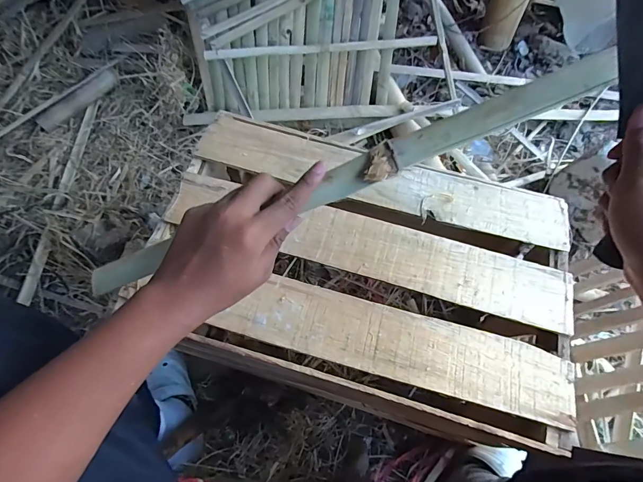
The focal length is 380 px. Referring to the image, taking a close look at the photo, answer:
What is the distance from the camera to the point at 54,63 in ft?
3.312

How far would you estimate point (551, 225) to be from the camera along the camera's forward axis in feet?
1.867

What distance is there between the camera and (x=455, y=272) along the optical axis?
53.0 centimetres

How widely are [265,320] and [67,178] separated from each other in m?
0.743

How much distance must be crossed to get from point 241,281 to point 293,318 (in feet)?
0.624

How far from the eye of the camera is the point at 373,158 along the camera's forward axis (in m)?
0.319

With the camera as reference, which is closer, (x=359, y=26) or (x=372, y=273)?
(x=372, y=273)

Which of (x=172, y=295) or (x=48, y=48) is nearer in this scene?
(x=172, y=295)

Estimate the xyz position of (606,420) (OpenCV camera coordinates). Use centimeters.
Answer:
(54.9, 34.5, 72.4)

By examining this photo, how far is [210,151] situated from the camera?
60.3 centimetres

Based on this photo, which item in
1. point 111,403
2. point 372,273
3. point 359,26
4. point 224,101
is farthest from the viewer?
point 224,101

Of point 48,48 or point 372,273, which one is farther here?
point 48,48

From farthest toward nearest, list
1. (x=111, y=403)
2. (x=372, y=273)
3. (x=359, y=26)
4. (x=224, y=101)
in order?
(x=224, y=101) > (x=359, y=26) > (x=372, y=273) > (x=111, y=403)

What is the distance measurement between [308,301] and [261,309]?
0.205 ft

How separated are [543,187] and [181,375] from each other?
929 mm

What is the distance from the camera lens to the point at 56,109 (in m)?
0.980

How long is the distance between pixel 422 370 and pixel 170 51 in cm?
94.5

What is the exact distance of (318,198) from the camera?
1.078ft

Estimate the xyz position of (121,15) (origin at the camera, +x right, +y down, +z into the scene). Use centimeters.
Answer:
(-56.0, -63.4, 105.4)

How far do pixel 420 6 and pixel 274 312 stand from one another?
1.128 metres

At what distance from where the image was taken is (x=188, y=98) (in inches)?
38.23

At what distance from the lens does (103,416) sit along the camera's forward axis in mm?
290

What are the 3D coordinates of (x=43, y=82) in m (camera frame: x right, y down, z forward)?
(-0.742, -0.423, 1.003)
